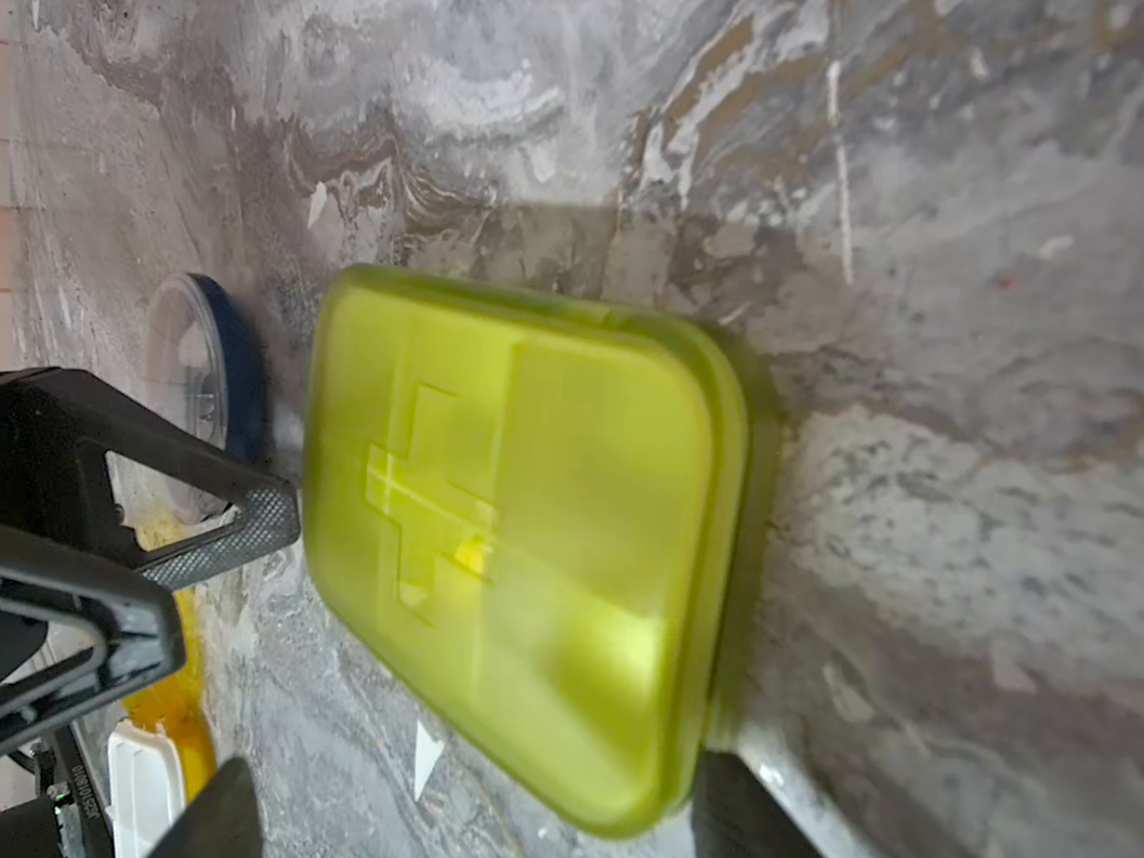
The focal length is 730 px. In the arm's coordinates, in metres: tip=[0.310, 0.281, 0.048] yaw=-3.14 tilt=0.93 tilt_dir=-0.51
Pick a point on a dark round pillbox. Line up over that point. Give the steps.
Dark round pillbox: pixel (210, 386)
Spot straight below the gripper: (557, 764)
Offset right in the picture ~ -0.150 m
Offset up in the picture ~ 0.042 m
Picture right, in the arm's axes = (cos(yaw), sin(yaw)) = (cos(-3.14), sin(-3.14)) = (-1.000, -0.002)
Picture up, in the arm's axes = (-sin(yaw), cos(yaw)) = (0.002, -1.000)
Move = offset right * picture right + offset up * picture up = -0.150 * (-1.000, -0.002) + 0.042 * (0.002, -1.000) = (0.150, -0.042) m
Goal = tip + move = (0.310, 0.281) + (0.150, -0.042) = (0.460, 0.239) m
Length of the move = sqrt(0.150**2 + (-0.042)**2) = 0.156 m
Already lined up (within 0.02 m)? 0.156 >= 0.02, so no
